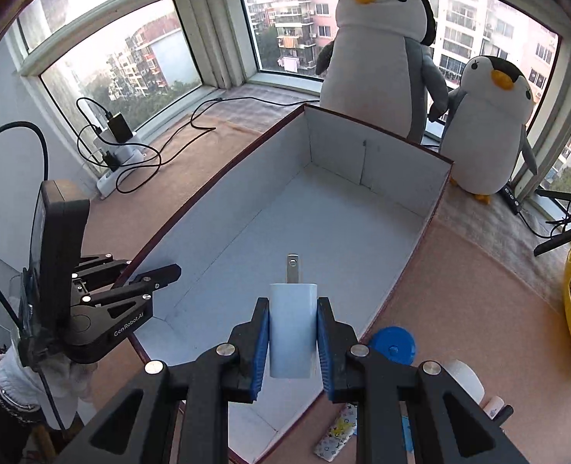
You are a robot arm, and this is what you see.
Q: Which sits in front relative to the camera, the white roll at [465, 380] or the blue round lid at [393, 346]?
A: the white roll
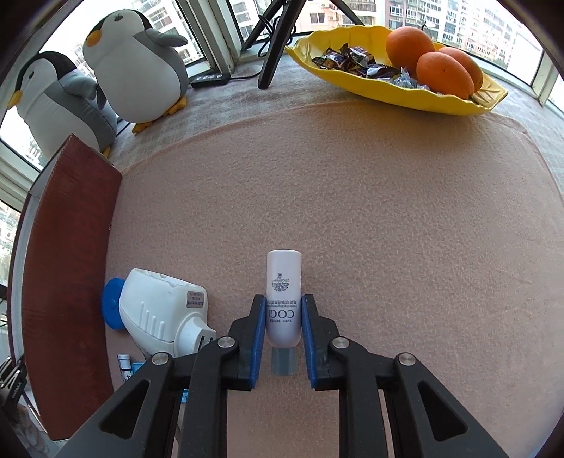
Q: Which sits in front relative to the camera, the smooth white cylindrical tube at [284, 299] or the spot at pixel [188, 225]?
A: the smooth white cylindrical tube at [284, 299]
